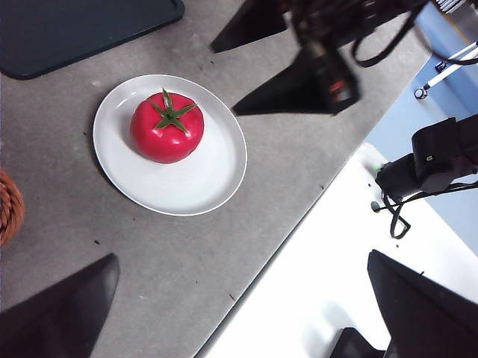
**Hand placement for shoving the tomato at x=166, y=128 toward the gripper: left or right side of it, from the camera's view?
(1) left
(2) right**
1

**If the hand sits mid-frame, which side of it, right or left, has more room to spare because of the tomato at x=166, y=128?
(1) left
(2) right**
2

